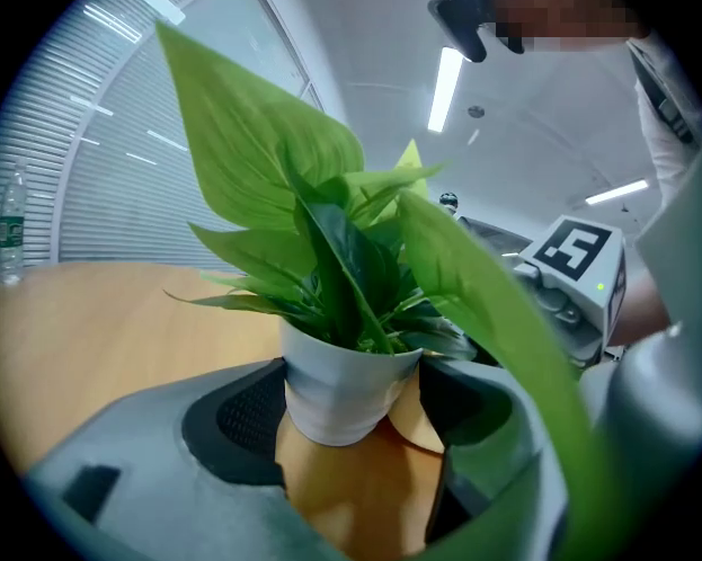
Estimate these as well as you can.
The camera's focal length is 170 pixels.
Question: Depth reading at the spot at (456, 306) (inches)? Answer in a sentence.
Answer: As far as I can tell, the spot at (456, 306) is 2.3 inches from the camera.

Question: Tell me if the spot at (421, 248) is nearer to the camera than 5.4 inches. Yes or no?
Answer: Yes.

Question: What is the distance between the camera and the spot at (483, 222) (inches)? Answer in a sentence.
Answer: The image puts the spot at (483, 222) at a depth of 106.2 inches.

